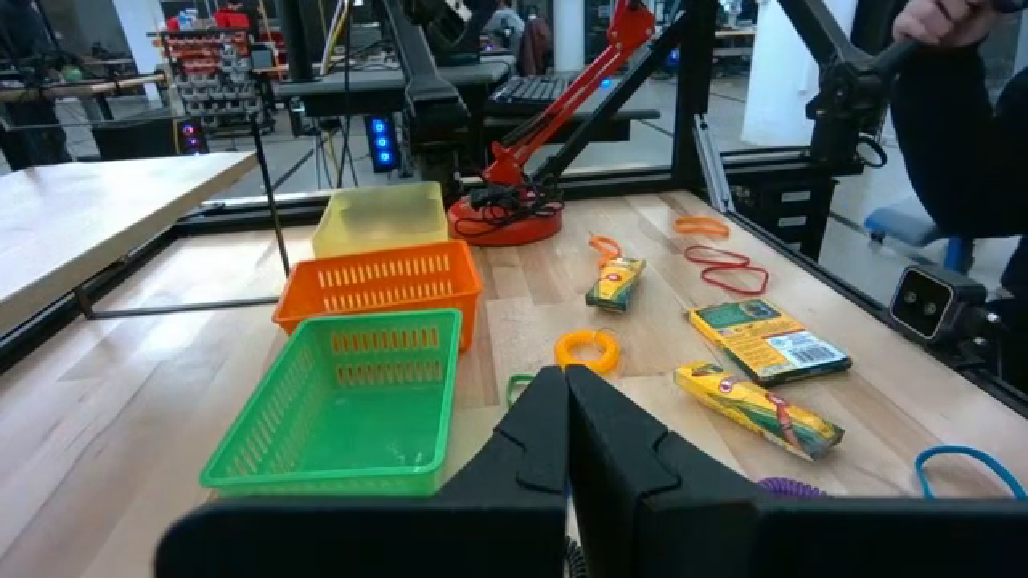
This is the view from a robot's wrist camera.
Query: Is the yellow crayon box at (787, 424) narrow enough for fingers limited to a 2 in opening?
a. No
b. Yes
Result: b. Yes
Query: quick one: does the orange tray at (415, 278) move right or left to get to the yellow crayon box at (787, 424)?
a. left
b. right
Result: b. right
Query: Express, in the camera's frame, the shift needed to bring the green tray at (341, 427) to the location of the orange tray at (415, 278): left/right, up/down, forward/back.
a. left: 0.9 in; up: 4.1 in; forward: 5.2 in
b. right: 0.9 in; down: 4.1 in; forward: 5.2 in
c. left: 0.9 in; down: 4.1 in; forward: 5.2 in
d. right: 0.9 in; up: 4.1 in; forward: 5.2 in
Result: d. right: 0.9 in; up: 4.1 in; forward: 5.2 in
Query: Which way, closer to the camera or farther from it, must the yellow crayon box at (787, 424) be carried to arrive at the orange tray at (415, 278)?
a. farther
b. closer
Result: a. farther
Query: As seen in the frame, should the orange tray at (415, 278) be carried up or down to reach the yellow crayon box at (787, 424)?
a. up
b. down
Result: b. down
